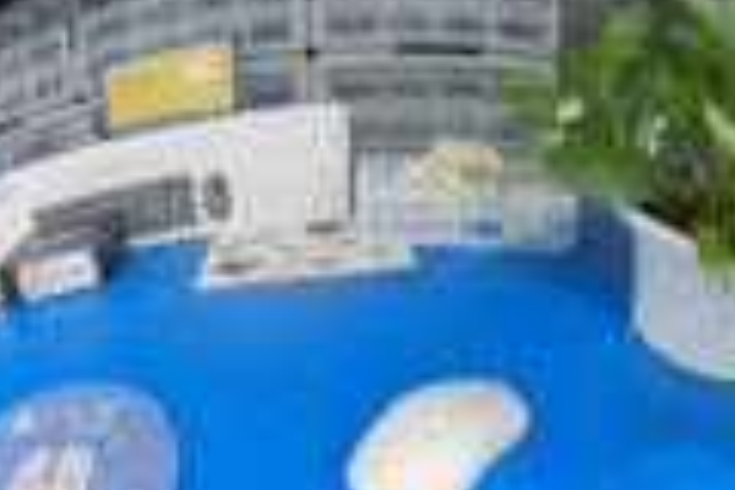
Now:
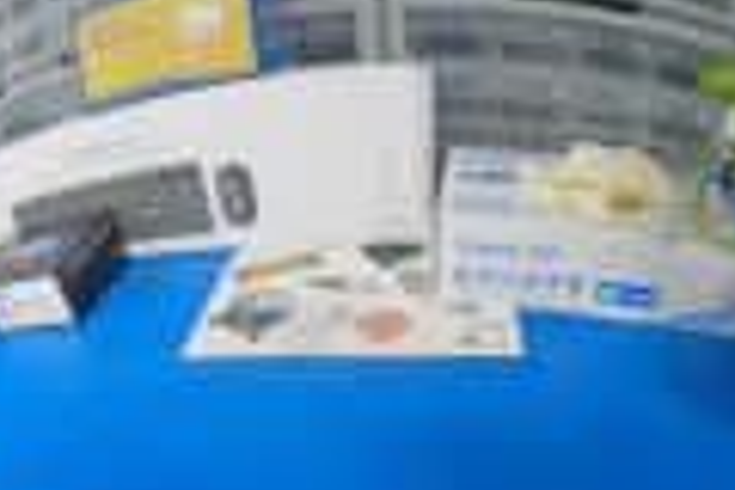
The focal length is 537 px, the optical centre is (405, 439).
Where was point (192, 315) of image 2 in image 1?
[193, 272]
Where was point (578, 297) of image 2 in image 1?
[449, 234]
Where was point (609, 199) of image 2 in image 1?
[462, 170]
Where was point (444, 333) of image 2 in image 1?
[365, 263]
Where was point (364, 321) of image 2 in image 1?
[313, 261]
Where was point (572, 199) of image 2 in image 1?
[440, 174]
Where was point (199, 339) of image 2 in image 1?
[204, 279]
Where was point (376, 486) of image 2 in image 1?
[338, 327]
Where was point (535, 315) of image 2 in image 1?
[422, 248]
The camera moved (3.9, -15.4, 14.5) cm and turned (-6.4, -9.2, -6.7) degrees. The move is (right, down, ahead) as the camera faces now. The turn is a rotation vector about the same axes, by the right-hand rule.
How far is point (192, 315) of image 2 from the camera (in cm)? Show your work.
Match in image 1: (193, 272)
Lens distortion: too large to triangulate
Estimated depth ≈ 34.4 cm
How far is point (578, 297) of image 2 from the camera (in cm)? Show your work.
Match in image 1: (449, 234)
Lens distortion: too large to triangulate
Estimated depth ≈ 31.3 cm
